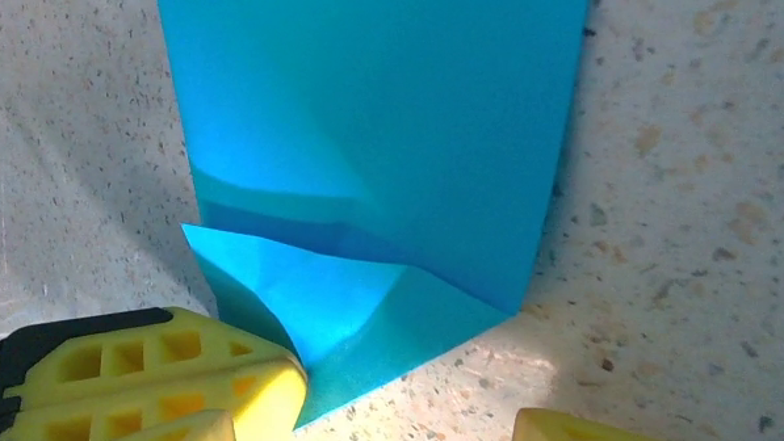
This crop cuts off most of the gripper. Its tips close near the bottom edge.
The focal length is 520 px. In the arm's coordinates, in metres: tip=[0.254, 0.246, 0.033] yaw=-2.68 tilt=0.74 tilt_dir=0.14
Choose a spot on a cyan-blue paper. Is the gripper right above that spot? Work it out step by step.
Cyan-blue paper: at (373, 74)
Where the gripper would land: (447, 383)
Gap right in the picture ≈ -0.017 m
Gap up in the picture ≈ 0.064 m
Picture right, in the arm's axes = (cos(yaw), sin(yaw)) = (cos(-2.68), sin(-2.68)) = (-0.895, -0.445)
Picture up, in the arm's axes = (-sin(yaw), cos(yaw)) = (0.445, -0.895)
Move = gap right * picture right + gap up * picture up = -0.017 * (-0.895, -0.445) + 0.064 * (0.445, -0.895) = (0.044, -0.050) m
Goal = tip + move = (0.254, 0.246) + (0.044, -0.050) = (0.298, 0.196) m
Length of the move = sqrt(0.044^2 + (-0.050)^2) = 0.067 m
Lined up (within 0.02 m)? 0.067 >= 0.02, so no
